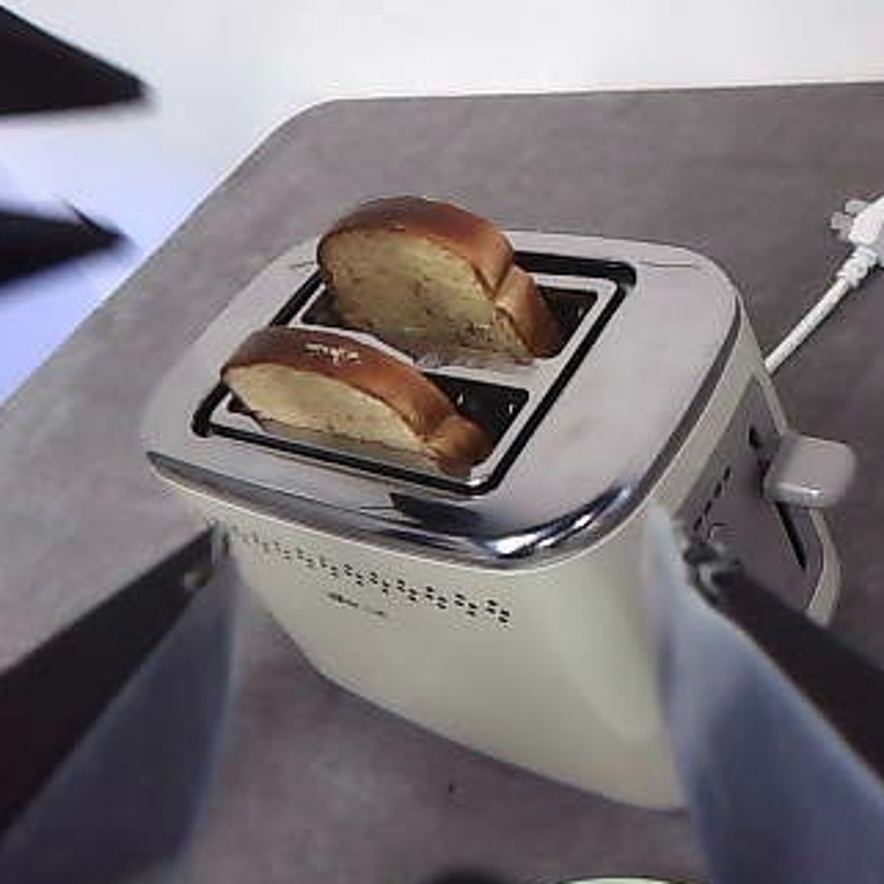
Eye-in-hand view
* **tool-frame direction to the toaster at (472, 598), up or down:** down
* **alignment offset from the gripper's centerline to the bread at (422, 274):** left by 1.0 centimetres, then down by 9.1 centimetres
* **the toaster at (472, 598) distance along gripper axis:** 24.8 centimetres
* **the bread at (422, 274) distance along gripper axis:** 35.4 centimetres
